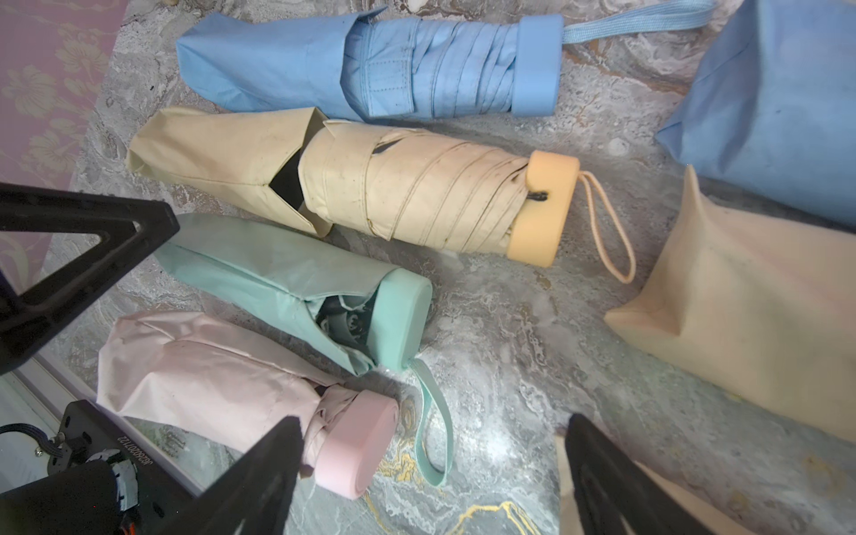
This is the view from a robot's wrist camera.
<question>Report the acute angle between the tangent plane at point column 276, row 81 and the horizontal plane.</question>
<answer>56 deg</answer>
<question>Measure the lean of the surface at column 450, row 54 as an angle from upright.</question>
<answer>80 deg</answer>
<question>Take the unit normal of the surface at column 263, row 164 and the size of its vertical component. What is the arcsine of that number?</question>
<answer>78 deg</answer>
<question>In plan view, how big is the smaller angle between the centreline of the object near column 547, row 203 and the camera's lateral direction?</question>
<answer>17 deg</answer>
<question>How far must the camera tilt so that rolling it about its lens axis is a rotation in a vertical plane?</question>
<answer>71 deg</answer>
